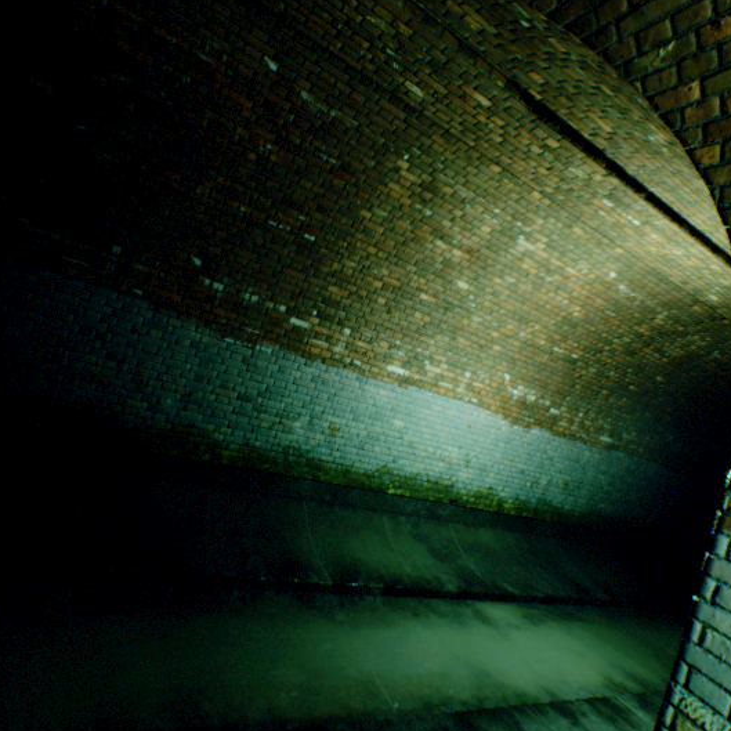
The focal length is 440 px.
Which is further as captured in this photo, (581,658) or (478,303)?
(478,303)

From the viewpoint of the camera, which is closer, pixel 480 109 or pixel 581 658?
pixel 480 109

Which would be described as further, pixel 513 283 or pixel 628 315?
pixel 628 315

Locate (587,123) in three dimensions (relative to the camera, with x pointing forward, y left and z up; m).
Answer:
(3.48, -1.75, 1.90)

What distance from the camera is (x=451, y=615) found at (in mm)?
5172

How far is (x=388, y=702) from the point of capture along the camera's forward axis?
11.5 feet

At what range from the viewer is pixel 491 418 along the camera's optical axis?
7340 millimetres

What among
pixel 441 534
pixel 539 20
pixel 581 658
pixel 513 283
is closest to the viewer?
pixel 539 20

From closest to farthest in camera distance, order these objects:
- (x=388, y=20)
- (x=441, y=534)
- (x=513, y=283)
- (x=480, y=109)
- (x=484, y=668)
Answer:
1. (x=388, y=20)
2. (x=480, y=109)
3. (x=484, y=668)
4. (x=513, y=283)
5. (x=441, y=534)

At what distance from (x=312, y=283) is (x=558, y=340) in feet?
13.9

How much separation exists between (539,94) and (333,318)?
333 cm

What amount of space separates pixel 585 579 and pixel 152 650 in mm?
6929

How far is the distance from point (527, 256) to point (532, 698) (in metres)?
4.90

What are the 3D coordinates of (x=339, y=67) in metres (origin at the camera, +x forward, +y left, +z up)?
(3.75, 0.23, 2.55)

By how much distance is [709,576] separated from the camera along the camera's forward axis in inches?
73.3

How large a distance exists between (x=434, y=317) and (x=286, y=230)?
7.97ft

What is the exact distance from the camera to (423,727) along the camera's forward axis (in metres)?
3.20

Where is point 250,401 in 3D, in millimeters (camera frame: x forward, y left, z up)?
(5558, 1447, -451)

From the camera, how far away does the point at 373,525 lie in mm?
6172

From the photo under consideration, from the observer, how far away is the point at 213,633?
3.61 metres

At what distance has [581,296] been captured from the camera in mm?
6580

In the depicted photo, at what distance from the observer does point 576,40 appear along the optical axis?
2.26 meters

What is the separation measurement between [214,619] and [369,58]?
475cm
